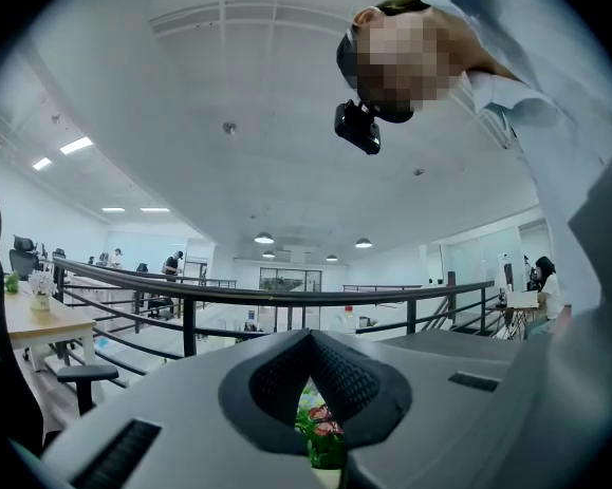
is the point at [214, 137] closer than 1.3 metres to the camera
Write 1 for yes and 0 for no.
0

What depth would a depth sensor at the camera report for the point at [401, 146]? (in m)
2.47 metres.

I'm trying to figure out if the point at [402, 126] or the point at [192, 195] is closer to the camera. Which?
The point at [402, 126].

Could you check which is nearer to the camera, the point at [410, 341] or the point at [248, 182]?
The point at [410, 341].

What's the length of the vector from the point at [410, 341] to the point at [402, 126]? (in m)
3.06 metres.

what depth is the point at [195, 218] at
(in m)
3.03 metres.

